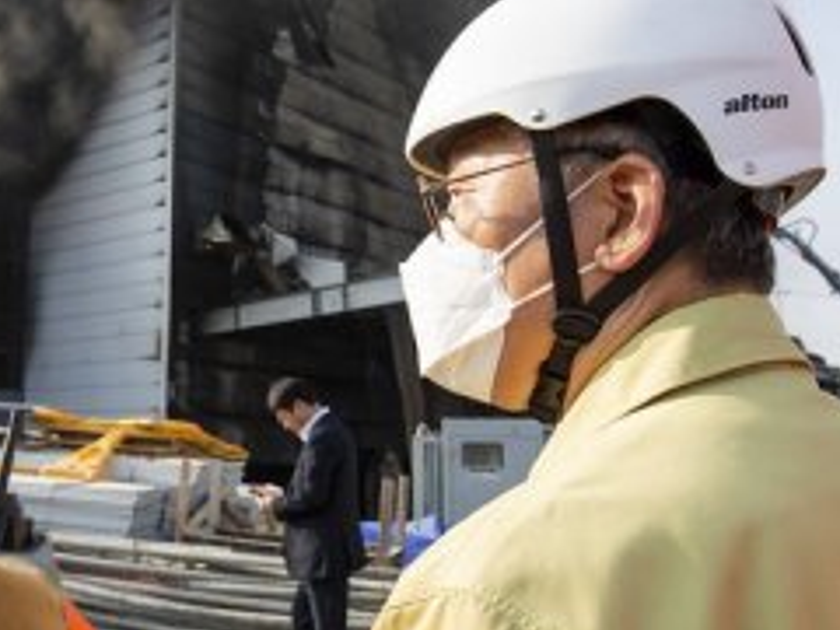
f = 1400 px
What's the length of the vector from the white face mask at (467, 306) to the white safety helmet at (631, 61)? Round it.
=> 8 inches
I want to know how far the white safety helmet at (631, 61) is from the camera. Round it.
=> 33 inches
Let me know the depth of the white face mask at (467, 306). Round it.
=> 37 inches
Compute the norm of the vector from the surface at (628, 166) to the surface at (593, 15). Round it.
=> 4 inches
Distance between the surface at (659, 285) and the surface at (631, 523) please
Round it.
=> 9 inches
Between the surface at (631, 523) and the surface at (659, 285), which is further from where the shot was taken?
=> the surface at (659, 285)
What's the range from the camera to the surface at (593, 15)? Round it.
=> 34 inches
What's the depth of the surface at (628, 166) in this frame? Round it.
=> 33 inches
